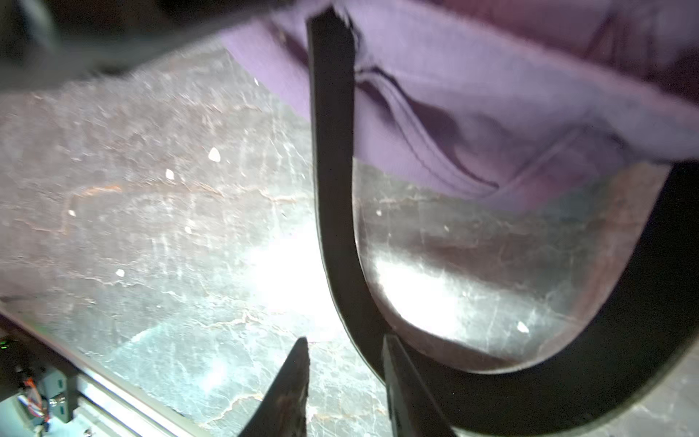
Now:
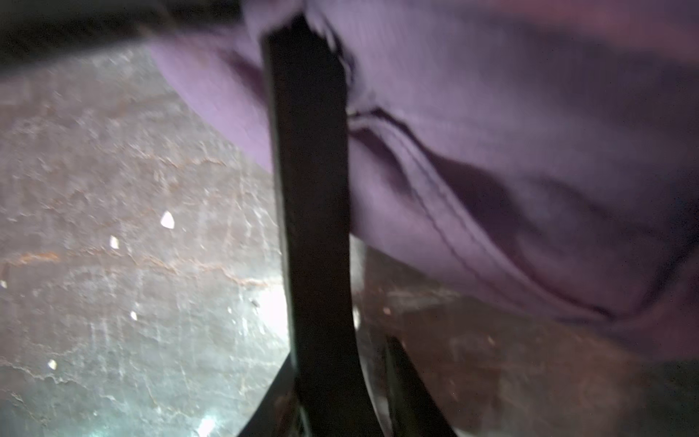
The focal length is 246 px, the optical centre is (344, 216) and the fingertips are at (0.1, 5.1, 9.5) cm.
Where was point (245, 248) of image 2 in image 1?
[277, 173]
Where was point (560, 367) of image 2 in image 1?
[487, 242]
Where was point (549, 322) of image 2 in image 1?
[483, 213]
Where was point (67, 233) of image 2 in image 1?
[127, 168]
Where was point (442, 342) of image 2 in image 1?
[414, 232]
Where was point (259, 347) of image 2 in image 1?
[288, 246]
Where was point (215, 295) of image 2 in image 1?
[254, 210]
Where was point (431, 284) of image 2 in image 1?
[409, 192]
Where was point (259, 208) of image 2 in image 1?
[288, 143]
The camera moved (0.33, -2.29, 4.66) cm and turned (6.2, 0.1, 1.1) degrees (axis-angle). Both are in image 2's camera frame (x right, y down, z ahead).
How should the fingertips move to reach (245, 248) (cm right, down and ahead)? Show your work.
Match in image 1: (277, 173)
Lens distortion: small, but non-square pixels can throw off triangulation
Depth ≈ 12.5 cm
Right of the camera = (x - centre x) · depth / focal length = (245 - 344) · 12.5 / 246 = -5.0 cm
Down from the camera = (y - centre y) · depth / focal length = (248 - 216) · 12.5 / 246 = 1.6 cm
Offset = (right, down, depth) - fingertips = (-5.0, 1.6, 12.5) - (0.1, 5.1, 9.5) = (-5.1, -3.5, 3.0) cm
If I closed now, would that point be between the fingertips? no
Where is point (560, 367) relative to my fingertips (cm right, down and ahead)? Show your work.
Match in image 1: (487, 242)
Lens distortion: small
Corrected for the turn = (487, 242) rotated by (-6.2, -0.1, -1.1) degrees = (490, 266)
Parallax in y = 266 - 367 = -101 px
Pixels from centre = 266 - 216 = 50 px
Depth = (focal length · move down - pixels from centre · move ahead) / parallax = (246 · (-2.29) - 50 · 4.66) / (-101) = (-563.34 - 233) / (-101) = -796.34 / (-101) = 7.9 cm
Right of the camera ≈ 6.9 cm
Down from the camera ≈ 4.6 cm
Offset = (right, down, depth) - fingertips = (6.9, 4.6, 7.9) - (0.1, 5.1, 9.5) = (6.8, -0.5, -1.6) cm
If I closed now, would that point be between the fingertips? no
